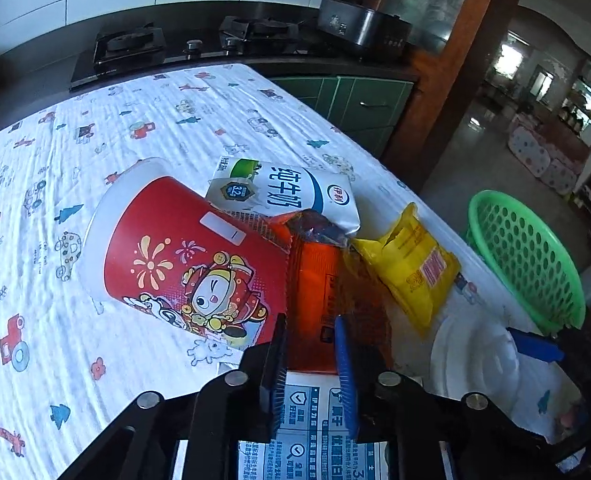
[INFO] depth difference (point [557, 225] farther than point [290, 444]): 1903 millimetres.
[INFO] point [336, 330] camera range: 108 millimetres.
[INFO] point [253, 371] distance from viewpoint: 81 millimetres.
